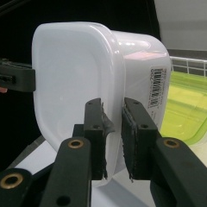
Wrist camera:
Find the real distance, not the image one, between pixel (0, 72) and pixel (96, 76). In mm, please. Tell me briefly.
The estimated distance from pixel (96, 76) to pixel (0, 72) is 119 mm.

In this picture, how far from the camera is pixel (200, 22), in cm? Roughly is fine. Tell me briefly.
The camera is separated from pixel (200, 22) by 188 cm.

